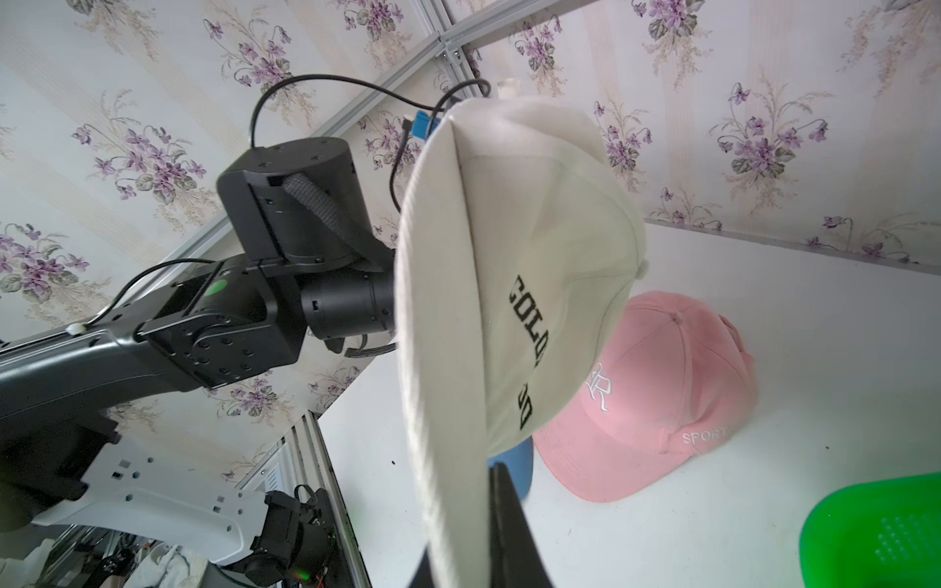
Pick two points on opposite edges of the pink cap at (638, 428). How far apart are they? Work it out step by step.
True size ≈ 24.5 cm
Edges: (588, 500), (719, 315)
Apparent size = sqrt((719 - 588)^2 + (500 - 315)^2) = 227 px
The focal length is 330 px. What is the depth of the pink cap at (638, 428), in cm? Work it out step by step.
Depth = focal length * true size / apparent size = 330 * 24.5 / 227 = 35.6 cm
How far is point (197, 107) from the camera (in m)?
0.526
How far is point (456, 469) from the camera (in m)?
0.060
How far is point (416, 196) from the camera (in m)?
0.073
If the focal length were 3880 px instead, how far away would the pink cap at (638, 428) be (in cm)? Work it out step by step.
Depth = focal length * true size / apparent size = 3880 * 24.5 / 227 = 418.8 cm
